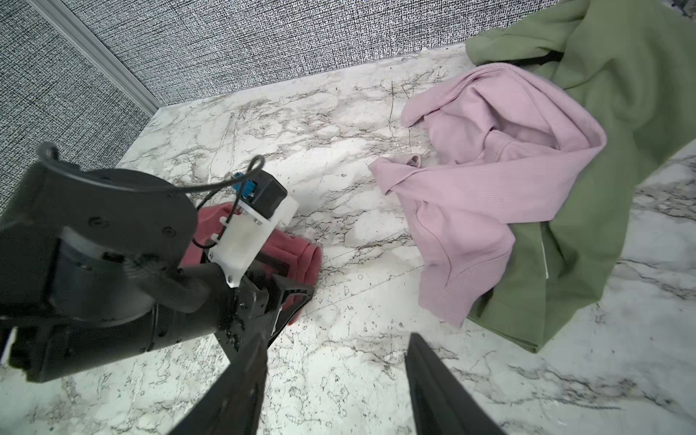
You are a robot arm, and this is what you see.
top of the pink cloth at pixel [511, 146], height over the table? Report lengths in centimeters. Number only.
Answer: 11.9
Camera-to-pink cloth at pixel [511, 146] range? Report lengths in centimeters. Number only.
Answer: 21.4
